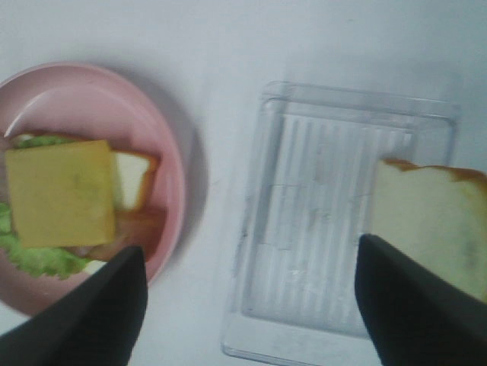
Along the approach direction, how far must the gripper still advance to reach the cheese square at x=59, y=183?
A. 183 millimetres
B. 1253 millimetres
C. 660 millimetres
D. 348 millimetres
A. 183 millimetres
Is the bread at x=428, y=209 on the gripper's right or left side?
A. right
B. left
A. right
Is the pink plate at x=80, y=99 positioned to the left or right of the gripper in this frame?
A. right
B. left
B. left
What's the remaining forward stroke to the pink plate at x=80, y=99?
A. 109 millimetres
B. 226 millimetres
B. 226 millimetres
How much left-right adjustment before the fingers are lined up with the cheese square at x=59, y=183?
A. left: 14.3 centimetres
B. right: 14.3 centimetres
A. left: 14.3 centimetres
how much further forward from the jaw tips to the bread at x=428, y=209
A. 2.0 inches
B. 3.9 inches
B. 3.9 inches
